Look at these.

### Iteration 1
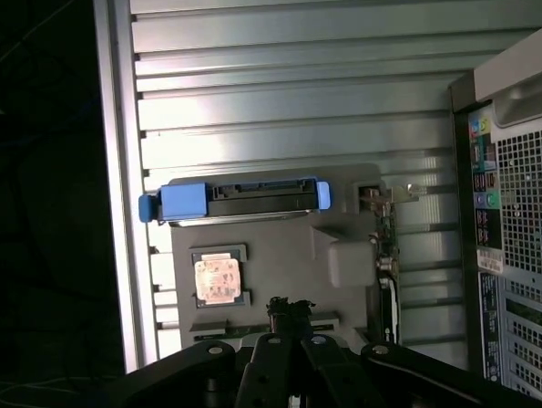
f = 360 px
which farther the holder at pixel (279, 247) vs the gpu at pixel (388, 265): the holder
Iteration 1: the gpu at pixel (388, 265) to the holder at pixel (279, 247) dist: 0.111 m

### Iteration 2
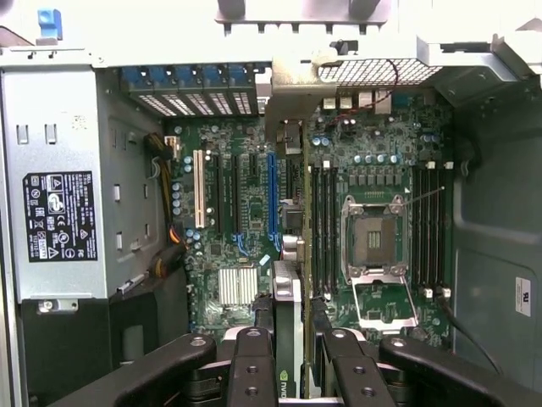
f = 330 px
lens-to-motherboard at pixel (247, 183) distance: 0.378 m
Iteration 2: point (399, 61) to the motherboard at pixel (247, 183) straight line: 0.195 m

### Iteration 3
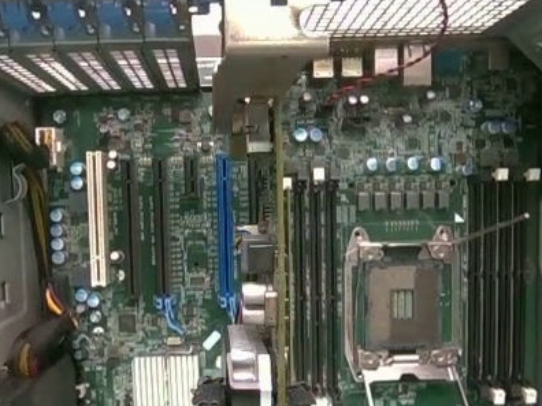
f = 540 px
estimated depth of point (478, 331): 0.363 m
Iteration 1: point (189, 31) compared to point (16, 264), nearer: point (189, 31)
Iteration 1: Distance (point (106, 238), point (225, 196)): 1.080 m
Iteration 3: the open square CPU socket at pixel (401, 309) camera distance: 0.359 m
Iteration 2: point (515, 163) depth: 0.285 m
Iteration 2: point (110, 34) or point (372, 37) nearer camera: point (372, 37)
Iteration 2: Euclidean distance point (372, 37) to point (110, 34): 0.314 m
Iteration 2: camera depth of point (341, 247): 0.381 m
